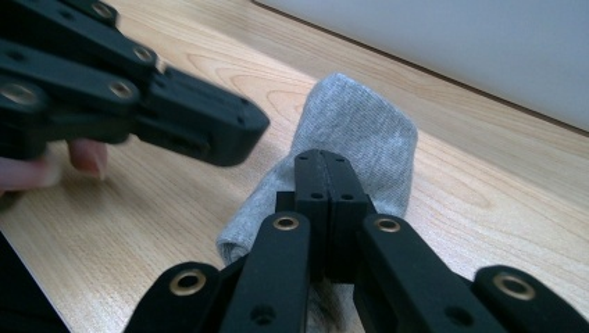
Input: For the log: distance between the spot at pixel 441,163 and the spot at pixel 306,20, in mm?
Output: ~144 mm
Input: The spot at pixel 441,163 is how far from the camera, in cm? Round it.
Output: ~14 cm
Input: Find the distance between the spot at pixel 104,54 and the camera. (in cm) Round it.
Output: ~10 cm
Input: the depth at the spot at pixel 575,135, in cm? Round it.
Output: ~14 cm
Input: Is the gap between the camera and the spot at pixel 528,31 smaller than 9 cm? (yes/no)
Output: No
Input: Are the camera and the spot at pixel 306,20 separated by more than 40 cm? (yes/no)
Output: No
